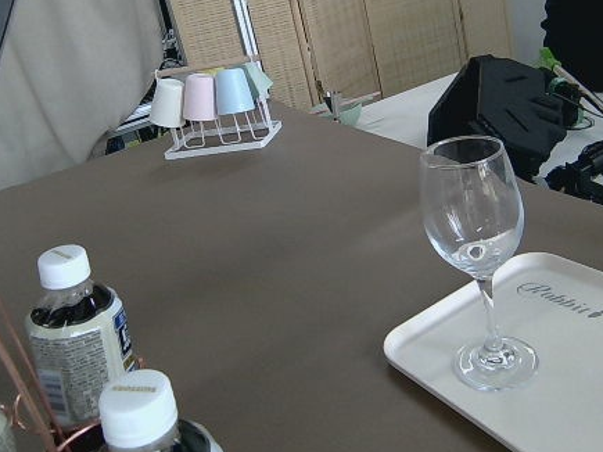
<question>the white cap at pixel (137, 406) how wide
Answer in a sentence.</question>
<answer>A grasp on the white cap at pixel (137, 406) requires a jaw opening of about 3.3 cm.</answer>
